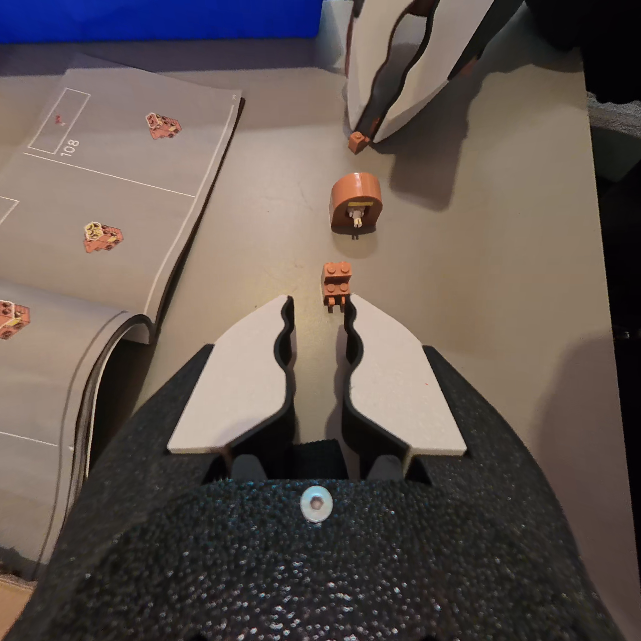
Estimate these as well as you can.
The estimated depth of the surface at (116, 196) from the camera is 17.5 centimetres.
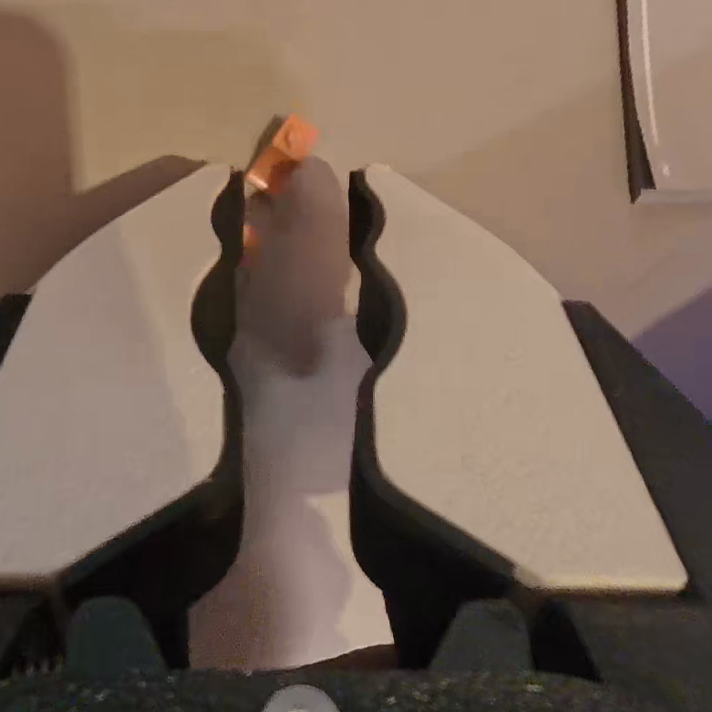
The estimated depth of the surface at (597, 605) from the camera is 6.9 centimetres.
